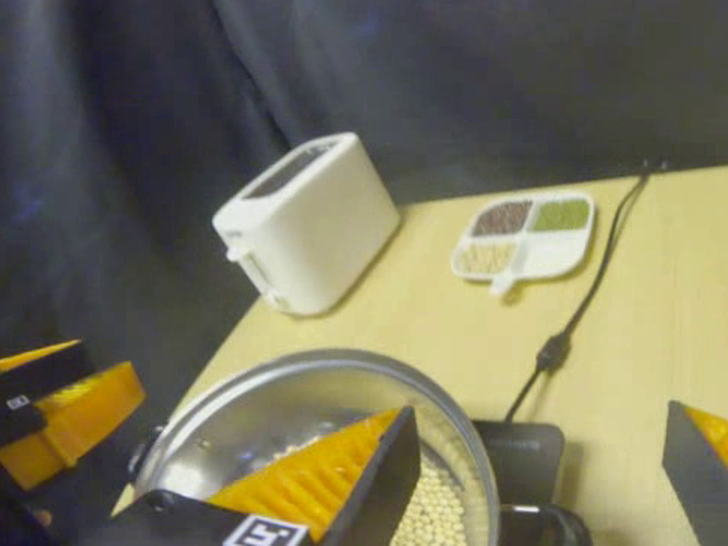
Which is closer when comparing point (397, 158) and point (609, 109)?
point (609, 109)

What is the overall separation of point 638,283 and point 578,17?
1.110 feet

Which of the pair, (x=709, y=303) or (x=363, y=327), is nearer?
(x=709, y=303)

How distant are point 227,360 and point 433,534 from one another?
40.5 centimetres

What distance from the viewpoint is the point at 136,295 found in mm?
663

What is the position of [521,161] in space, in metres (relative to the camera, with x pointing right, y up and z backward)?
(0.203, 0.167, -0.589)

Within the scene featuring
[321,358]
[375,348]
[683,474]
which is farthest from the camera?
[375,348]

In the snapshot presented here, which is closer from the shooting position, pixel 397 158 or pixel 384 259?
pixel 384 259

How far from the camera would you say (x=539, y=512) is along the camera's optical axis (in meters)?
0.22

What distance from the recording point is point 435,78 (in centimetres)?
56.0

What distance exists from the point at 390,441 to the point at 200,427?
240 mm

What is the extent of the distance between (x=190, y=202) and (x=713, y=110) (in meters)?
0.67

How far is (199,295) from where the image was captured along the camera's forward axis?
0.66 metres

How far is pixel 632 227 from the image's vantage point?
0.44 m

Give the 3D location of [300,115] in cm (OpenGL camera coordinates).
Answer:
(-11.3, 26.8, -71.2)

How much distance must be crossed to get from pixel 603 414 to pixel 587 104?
0.41 metres

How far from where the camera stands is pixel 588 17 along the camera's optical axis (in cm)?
40.9

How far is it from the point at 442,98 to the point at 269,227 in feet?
0.98

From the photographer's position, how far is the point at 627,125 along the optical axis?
1.571 feet

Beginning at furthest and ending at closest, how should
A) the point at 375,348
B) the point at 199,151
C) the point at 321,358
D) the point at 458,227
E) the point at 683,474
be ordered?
the point at 199,151, the point at 458,227, the point at 375,348, the point at 321,358, the point at 683,474

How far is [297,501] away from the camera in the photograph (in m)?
0.10

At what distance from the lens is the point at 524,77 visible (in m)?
0.50

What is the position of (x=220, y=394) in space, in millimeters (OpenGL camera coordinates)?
(-108, -97, -323)
